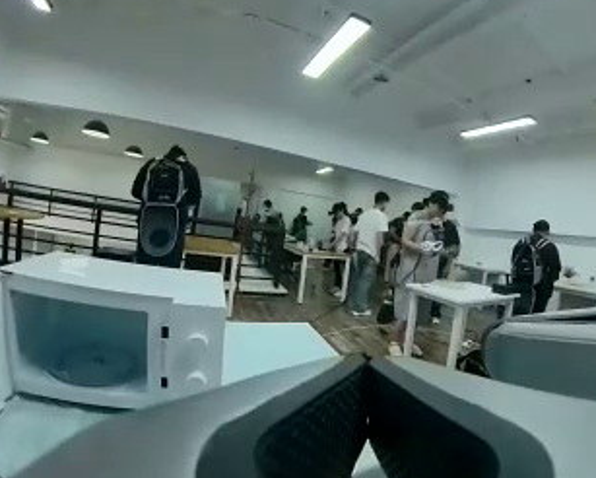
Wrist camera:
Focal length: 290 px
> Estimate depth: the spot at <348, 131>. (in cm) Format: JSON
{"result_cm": 443}
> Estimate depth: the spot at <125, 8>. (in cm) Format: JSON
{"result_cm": 317}
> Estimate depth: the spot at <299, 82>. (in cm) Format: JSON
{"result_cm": 409}
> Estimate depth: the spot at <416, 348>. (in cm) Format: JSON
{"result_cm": 258}
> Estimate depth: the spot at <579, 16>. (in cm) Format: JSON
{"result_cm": 143}
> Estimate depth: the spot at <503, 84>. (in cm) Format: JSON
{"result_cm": 290}
